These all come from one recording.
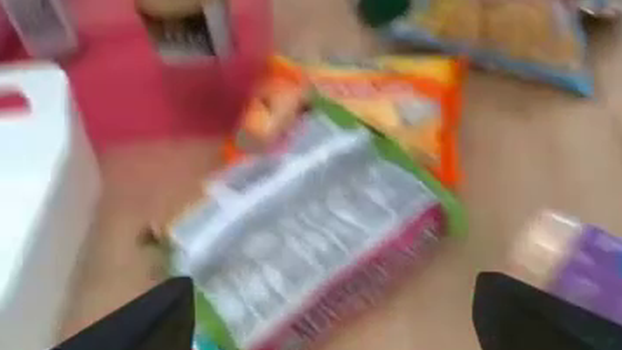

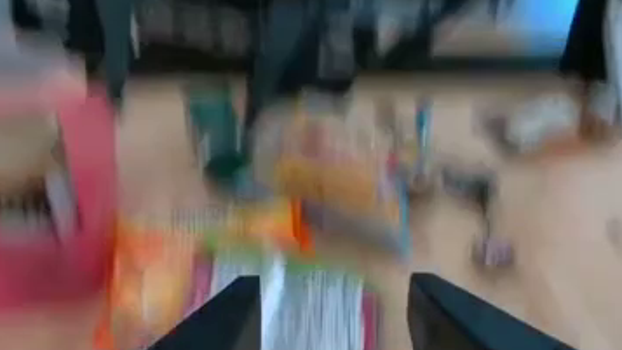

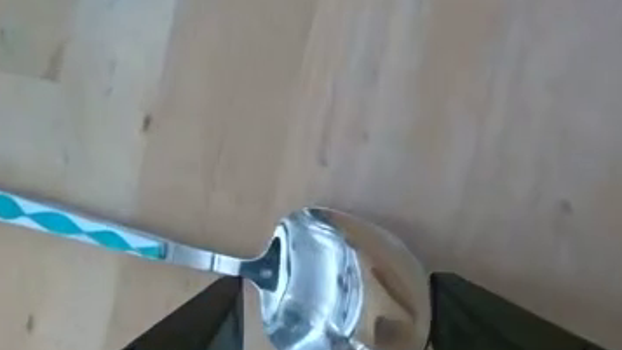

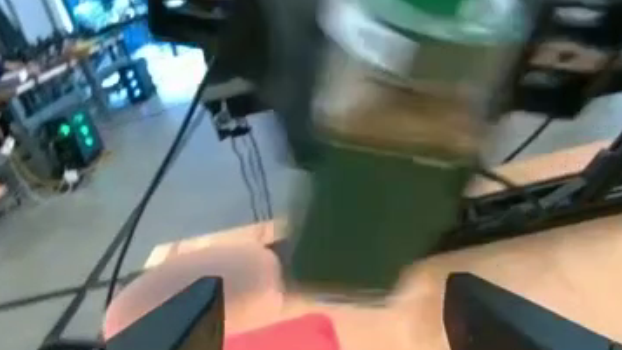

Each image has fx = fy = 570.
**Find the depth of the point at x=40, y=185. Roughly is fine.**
about 417 cm

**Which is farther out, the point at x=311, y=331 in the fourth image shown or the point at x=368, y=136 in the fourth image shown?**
the point at x=311, y=331 in the fourth image shown

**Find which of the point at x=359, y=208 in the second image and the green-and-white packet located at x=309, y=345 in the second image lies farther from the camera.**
the point at x=359, y=208 in the second image

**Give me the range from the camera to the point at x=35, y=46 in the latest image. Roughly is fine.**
about 477 cm

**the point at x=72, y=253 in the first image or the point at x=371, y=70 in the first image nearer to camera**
the point at x=72, y=253 in the first image

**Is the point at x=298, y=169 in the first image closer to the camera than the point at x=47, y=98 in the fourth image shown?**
yes

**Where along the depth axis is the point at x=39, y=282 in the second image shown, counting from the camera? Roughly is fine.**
about 33 cm

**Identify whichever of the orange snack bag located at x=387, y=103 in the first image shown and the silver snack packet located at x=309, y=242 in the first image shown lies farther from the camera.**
the orange snack bag

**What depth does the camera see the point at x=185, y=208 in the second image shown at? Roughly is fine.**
about 44 cm

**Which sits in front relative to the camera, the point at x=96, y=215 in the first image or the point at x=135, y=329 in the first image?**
the point at x=135, y=329 in the first image

